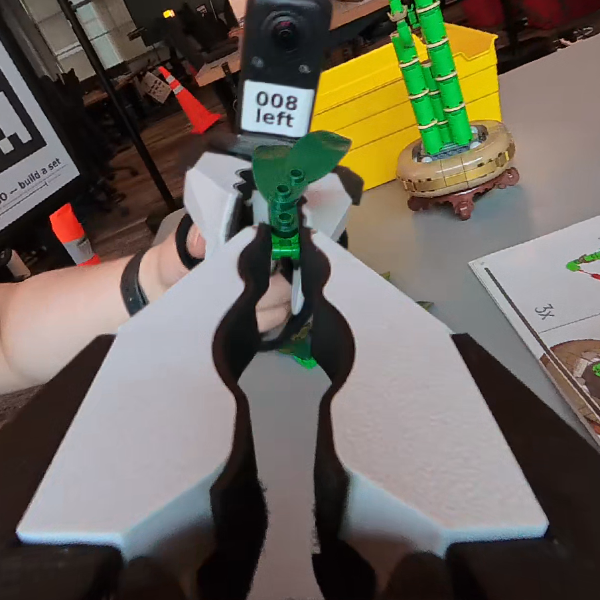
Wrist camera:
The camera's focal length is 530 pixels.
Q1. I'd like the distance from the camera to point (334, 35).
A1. 1.655 m, roughly.

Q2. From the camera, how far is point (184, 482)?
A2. 0.071 m or so.

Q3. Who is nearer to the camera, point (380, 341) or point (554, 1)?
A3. The closer one is point (380, 341).

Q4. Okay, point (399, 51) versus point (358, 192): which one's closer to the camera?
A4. Point (358, 192), I think.

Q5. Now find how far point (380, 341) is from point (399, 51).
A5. About 0.377 m apart.

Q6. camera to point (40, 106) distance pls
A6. About 0.831 m.

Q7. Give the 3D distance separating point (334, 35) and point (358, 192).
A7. Best guess: 1.618 m.

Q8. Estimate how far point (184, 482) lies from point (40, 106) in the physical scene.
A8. I'd say 0.921 m.

